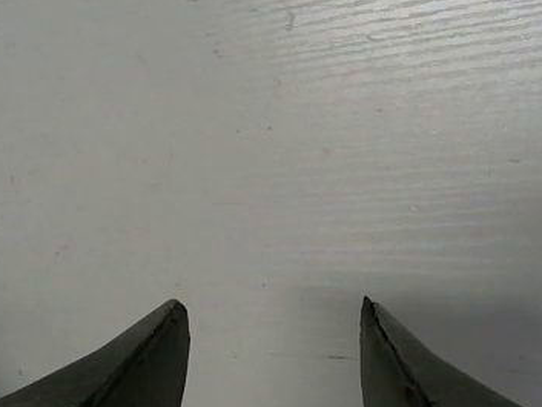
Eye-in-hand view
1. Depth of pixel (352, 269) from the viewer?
Maybe 22.6 centimetres.
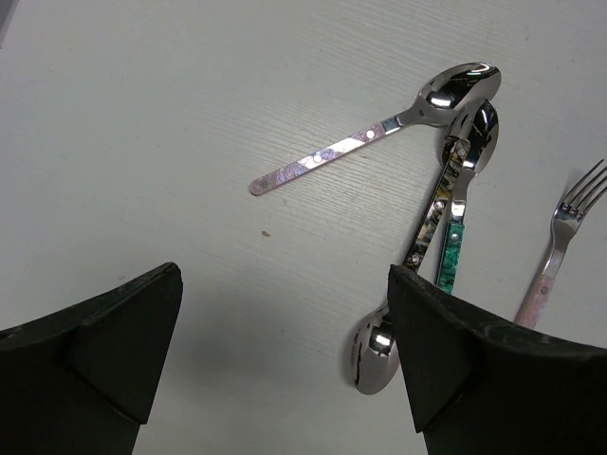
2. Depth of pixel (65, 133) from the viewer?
Maybe 29.6 centimetres.
